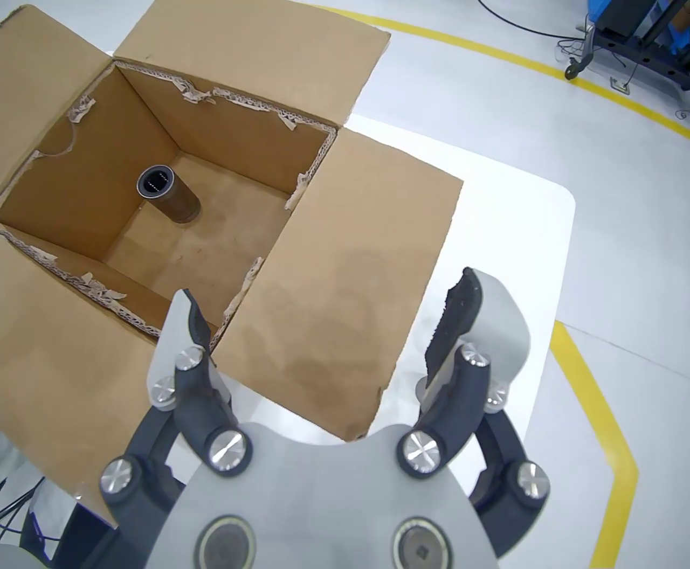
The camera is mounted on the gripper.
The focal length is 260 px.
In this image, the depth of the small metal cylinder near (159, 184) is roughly 34.3cm.
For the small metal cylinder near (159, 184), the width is 5.0cm.
